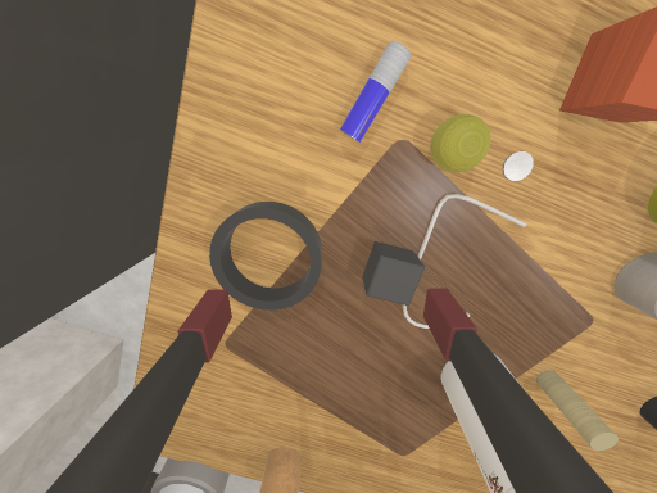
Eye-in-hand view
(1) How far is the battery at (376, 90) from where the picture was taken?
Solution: 19.3 cm
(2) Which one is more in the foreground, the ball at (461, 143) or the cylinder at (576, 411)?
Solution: The ball
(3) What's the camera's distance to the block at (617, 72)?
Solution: 17.1 cm
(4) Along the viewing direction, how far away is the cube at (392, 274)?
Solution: 22.1 cm
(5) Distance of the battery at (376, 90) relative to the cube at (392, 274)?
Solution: 13.4 cm
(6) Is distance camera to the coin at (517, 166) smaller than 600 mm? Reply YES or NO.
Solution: YES
